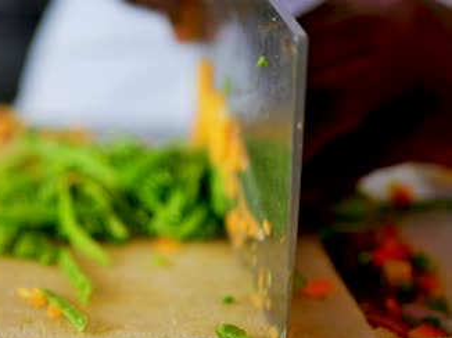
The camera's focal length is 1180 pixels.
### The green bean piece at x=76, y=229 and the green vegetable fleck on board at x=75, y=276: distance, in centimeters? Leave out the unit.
3.6

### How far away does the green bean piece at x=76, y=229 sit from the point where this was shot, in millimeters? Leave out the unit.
435

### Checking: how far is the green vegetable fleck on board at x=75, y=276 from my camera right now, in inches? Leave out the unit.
15.9

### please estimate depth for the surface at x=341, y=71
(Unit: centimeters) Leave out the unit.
40.1

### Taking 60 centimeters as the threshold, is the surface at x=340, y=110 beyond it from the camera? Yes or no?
No.

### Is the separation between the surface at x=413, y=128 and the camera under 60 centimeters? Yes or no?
Yes.

